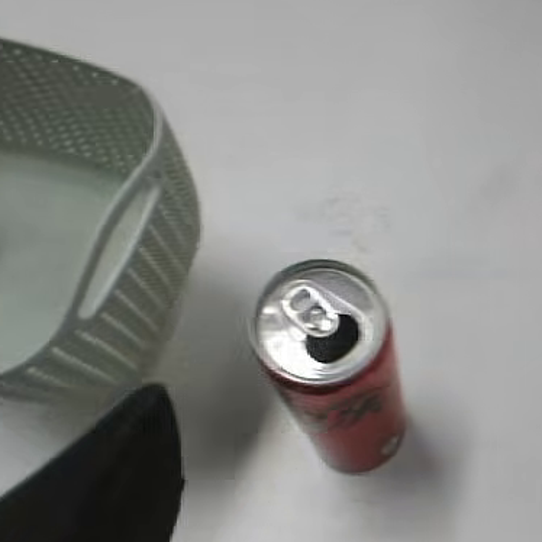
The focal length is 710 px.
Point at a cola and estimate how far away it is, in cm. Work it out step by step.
Position in the image: (334, 364)
Endpoints: (280, 397), (392, 333)
Size in pixels = sqrt((392 - 280)**2 + (397 - 333)**2) = 129 px
Real size ~ 5.0 cm
Distance from the camera = focal length * real size / size in pixels = 710 * 5.0 / 129 = 27.5 cm
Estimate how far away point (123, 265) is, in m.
0.295
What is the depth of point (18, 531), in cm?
7.6
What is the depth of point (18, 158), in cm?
41.2
